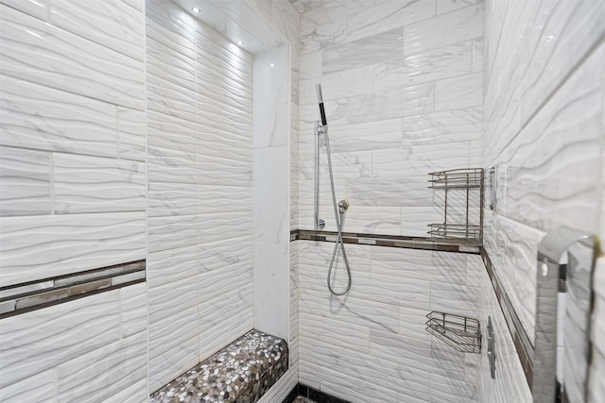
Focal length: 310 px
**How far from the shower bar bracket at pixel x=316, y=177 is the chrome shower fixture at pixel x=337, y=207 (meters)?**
0.24 m.

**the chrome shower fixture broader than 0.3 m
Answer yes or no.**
No.

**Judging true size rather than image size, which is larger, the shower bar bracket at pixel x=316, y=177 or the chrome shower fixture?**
The chrome shower fixture.

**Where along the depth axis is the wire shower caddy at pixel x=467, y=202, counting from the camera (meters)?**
1.62 m.

